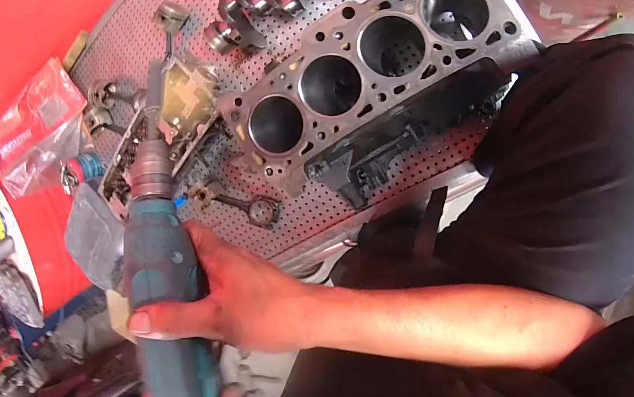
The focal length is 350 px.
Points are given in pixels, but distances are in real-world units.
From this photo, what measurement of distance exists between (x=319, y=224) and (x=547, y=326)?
53.8 cm

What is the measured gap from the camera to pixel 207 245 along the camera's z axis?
238 millimetres

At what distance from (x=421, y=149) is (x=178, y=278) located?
513 millimetres

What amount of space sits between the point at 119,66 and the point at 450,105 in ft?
2.520

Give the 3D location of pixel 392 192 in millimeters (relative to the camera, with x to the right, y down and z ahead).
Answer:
(141, -14, 646)

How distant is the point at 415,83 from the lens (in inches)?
13.69

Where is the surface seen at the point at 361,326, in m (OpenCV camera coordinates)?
(0.029, 0.082, 0.213)

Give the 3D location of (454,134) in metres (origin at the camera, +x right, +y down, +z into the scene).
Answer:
(0.238, -0.118, 0.576)

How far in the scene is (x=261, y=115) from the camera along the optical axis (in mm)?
463

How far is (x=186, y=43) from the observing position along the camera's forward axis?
0.691 meters

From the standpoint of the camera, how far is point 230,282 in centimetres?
21.5

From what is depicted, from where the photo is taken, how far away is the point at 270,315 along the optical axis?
20.5 centimetres

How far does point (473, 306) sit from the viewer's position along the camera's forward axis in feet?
0.716

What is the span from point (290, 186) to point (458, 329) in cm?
27.4

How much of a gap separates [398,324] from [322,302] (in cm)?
5.2

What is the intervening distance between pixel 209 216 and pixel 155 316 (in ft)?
2.077

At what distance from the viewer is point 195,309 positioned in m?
0.193

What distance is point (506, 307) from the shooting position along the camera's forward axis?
0.213 meters
